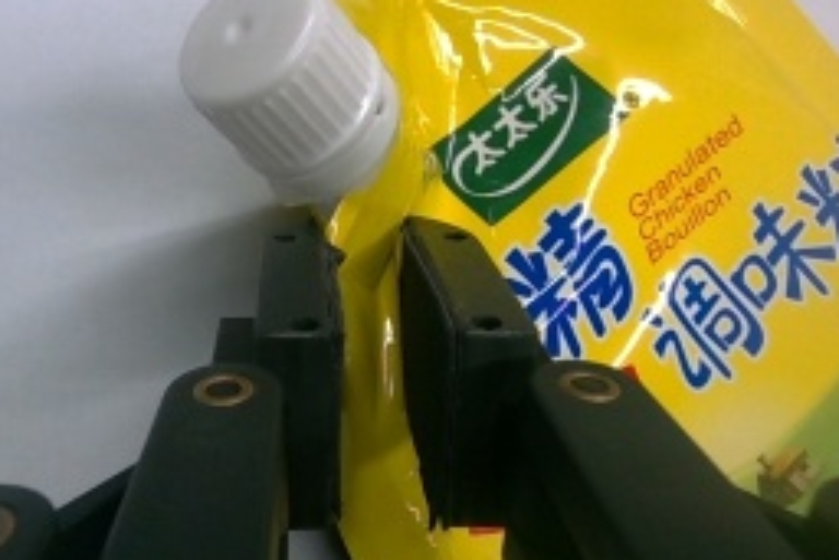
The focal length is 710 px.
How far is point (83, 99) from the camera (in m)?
0.111
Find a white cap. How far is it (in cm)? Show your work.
Pixel: (286, 76)
Endpoints: (232, 139), (357, 33)
Size in the image = sqrt((357 - 232)^2 + (139 - 33)^2) = 164 px
Real size: about 2.1 cm
Depth = focal length * real size / size in the image = 710 * 2.1 / 164 = 9.1 cm
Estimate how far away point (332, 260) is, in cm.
9.7
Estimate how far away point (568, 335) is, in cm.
11.0
